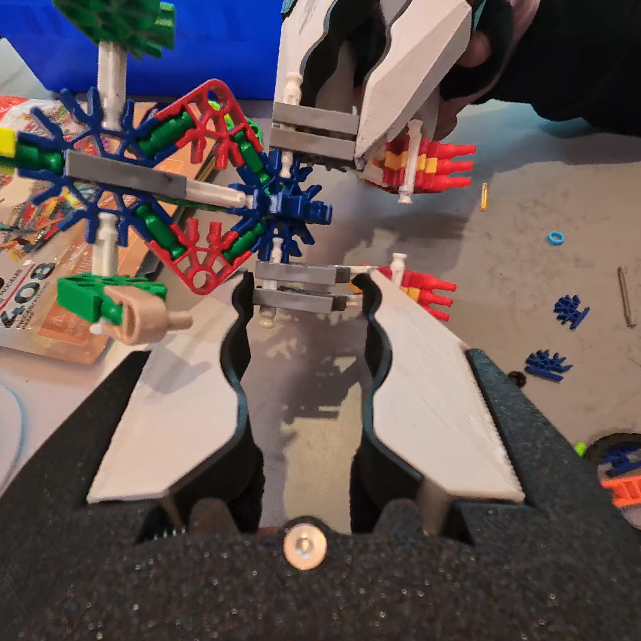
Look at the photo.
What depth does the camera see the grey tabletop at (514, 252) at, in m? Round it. 0.24 metres
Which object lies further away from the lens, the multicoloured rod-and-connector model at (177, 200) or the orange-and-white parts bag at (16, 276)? The orange-and-white parts bag
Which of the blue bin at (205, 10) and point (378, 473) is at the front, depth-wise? Point (378, 473)
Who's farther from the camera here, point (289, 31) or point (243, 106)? Point (243, 106)
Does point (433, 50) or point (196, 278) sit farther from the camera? Point (196, 278)
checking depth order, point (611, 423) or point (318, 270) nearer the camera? Point (318, 270)
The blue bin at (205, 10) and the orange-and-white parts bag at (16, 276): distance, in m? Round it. 0.24 metres
